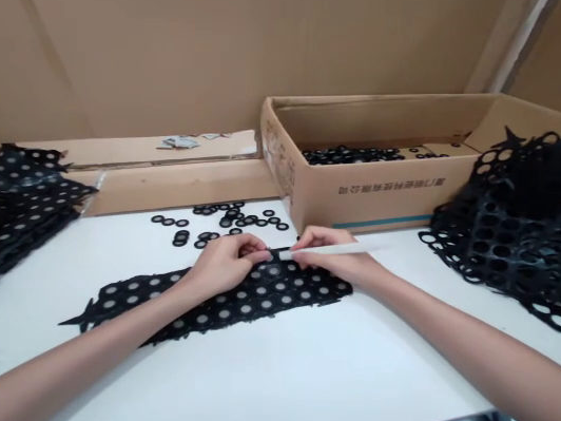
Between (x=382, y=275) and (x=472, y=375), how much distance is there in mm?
131

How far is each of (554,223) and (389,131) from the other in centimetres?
37.7

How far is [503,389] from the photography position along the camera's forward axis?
27.0 centimetres

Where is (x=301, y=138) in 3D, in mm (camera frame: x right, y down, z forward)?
(41, -187, 625)

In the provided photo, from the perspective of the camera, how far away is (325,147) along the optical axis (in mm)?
660

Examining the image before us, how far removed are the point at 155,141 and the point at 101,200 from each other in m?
0.266

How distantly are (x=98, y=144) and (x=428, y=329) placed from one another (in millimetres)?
753

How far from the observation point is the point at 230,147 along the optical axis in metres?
0.723

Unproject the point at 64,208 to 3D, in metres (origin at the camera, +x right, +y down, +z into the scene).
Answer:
(-0.305, -0.006, 0.487)

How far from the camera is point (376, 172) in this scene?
0.375 meters

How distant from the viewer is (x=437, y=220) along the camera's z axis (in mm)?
479

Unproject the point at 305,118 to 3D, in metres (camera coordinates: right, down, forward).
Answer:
(0.046, -0.226, 0.595)

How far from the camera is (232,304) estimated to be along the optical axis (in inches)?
14.83

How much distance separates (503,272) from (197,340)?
1.151 feet

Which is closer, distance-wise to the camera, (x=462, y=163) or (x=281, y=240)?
(x=462, y=163)

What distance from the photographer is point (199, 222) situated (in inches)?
19.87

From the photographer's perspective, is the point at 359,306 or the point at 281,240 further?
the point at 281,240

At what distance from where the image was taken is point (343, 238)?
0.384 m

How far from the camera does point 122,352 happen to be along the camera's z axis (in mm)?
298

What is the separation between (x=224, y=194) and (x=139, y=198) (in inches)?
5.33
